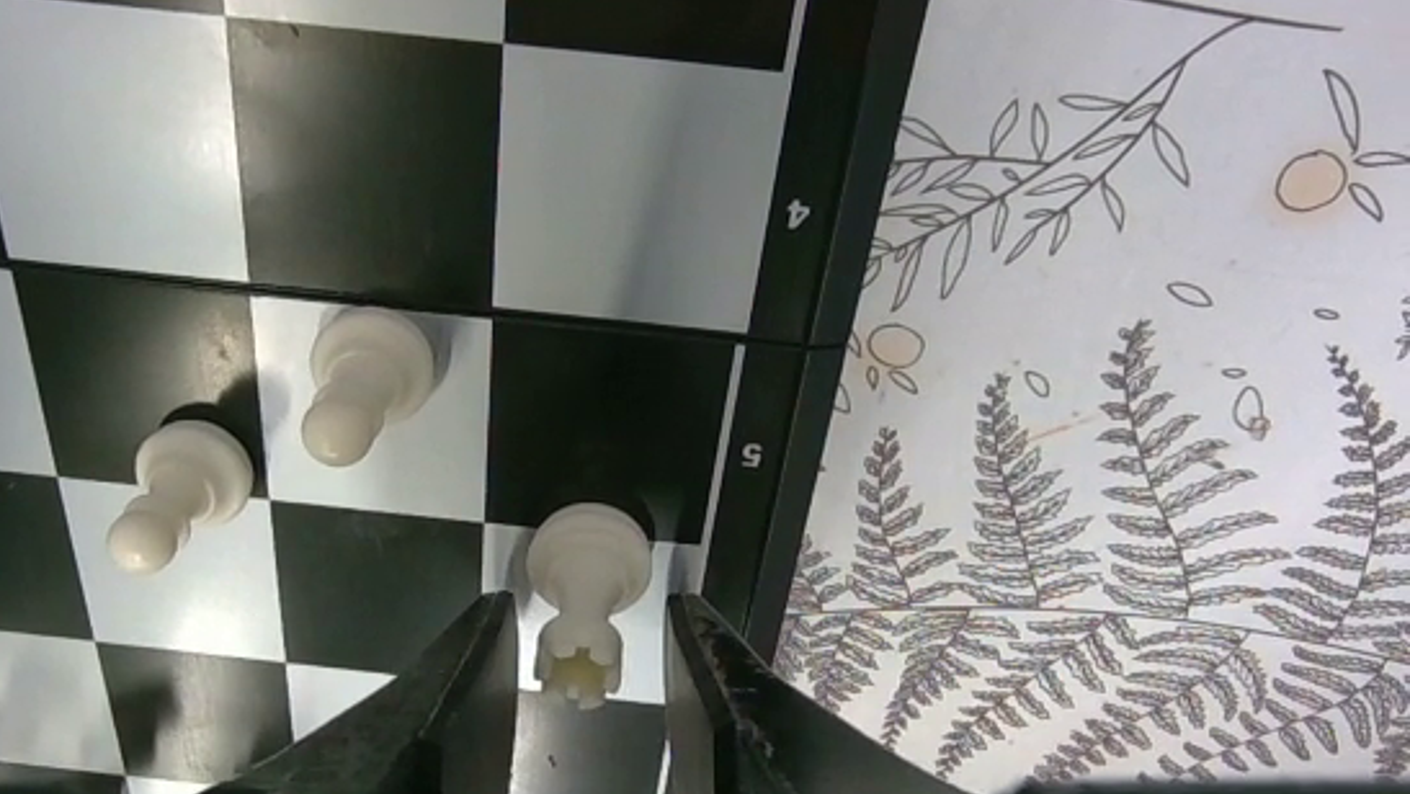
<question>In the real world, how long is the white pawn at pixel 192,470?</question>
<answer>2 centimetres</answer>
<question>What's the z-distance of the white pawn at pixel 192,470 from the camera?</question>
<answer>14 centimetres</answer>
